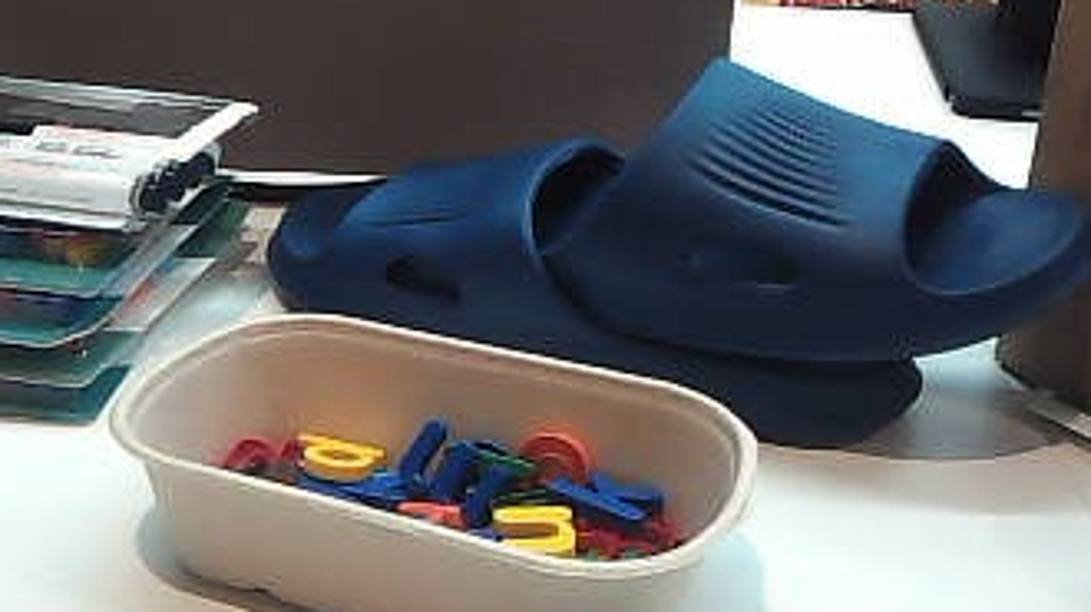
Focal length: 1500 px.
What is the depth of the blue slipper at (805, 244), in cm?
50.5
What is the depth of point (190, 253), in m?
0.65
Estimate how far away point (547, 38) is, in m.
0.71
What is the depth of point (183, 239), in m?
0.63
